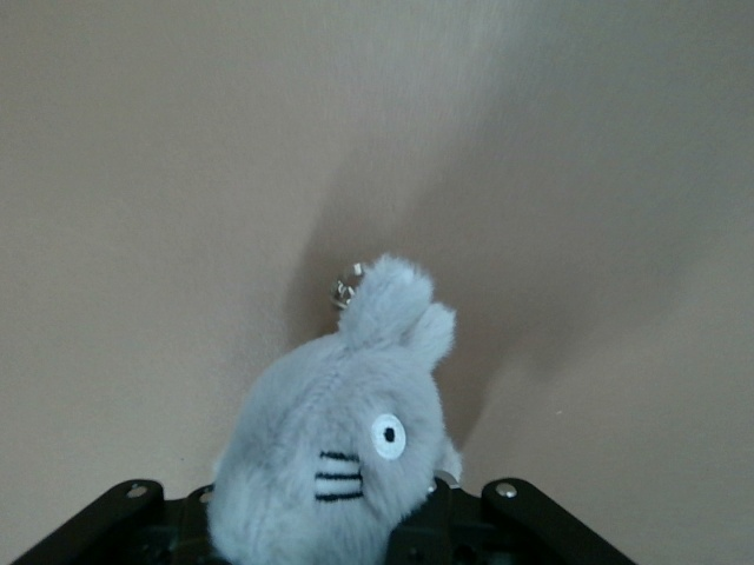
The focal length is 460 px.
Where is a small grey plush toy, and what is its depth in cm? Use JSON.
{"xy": [338, 446], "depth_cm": 9.7}
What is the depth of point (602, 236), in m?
0.162
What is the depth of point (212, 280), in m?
0.178
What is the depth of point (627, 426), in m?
0.171
